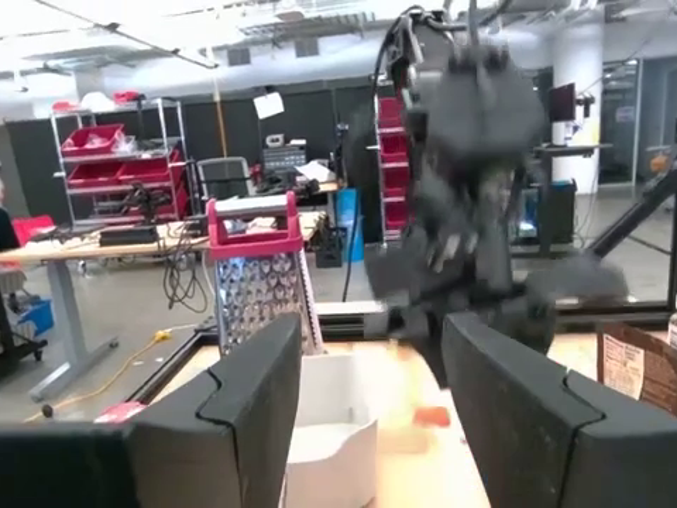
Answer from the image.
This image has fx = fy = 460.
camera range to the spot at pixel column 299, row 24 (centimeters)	445
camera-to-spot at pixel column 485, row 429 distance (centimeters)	8
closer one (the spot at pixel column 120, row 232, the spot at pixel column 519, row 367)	spot at pixel column 519, row 367
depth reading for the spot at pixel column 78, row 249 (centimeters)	210
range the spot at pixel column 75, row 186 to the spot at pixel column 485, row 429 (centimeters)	521
